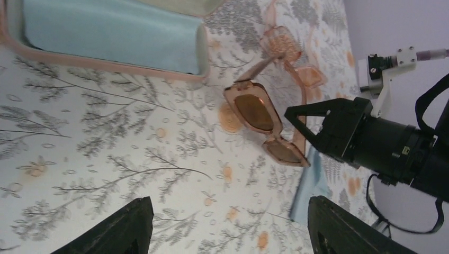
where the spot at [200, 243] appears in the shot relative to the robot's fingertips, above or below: below
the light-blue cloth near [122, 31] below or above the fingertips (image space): above
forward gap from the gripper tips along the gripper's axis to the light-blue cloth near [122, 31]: 5.8 inches
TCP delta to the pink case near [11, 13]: 5.8 inches to the left; 3.0 inches up; 3.9 inches forward
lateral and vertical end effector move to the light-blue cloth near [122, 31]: 3.8 inches to the left; 2.5 inches up
